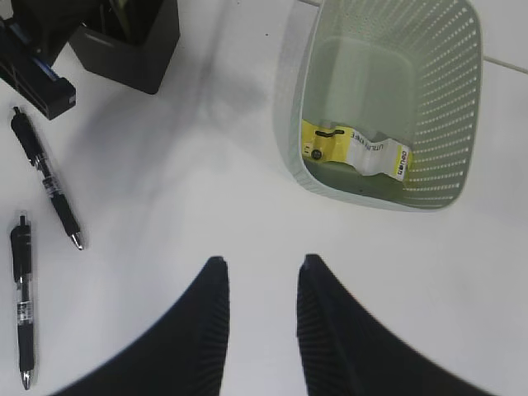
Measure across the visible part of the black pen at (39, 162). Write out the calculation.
Physical size ≈ 13.9 cm
Edges: (15, 114), (83, 249)
Size in the image = √((83 − 15)² + (249 − 114)²) = 151 px
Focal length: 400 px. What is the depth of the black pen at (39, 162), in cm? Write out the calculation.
Distance from the camera = focal length × physical size ÷ size in the image = 400 × 13.9 ÷ 151 = 36.8 cm
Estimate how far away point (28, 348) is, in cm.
34.7
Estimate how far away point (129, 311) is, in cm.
37.1
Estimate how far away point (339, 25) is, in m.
0.434
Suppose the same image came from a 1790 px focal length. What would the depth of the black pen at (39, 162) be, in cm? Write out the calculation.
Distance from the camera = focal length × physical size ÷ size in the image = 1790 × 13.9 ÷ 151 = 164.8 cm
